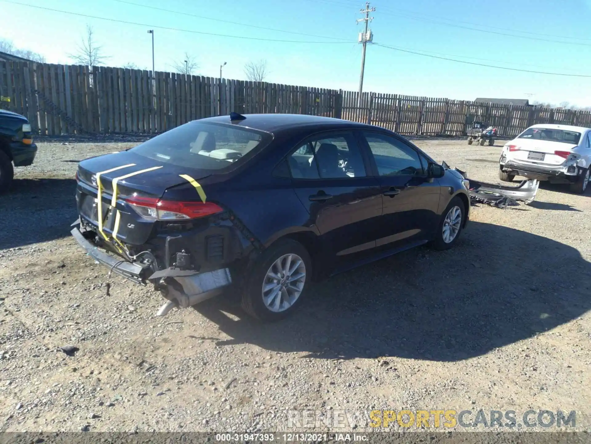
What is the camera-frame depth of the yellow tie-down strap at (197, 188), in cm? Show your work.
Edges: (181, 174), (205, 202)
True span parallel to the image plane ≈ 26.8 cm
Span in pixels = √((205 - 181)² + (202 - 174)²) = 37 px
Focal length ≈ 440 px
Distance from the camera = focal length × true span / span in pixels = 440 × 26.8 / 37 = 318.7 cm
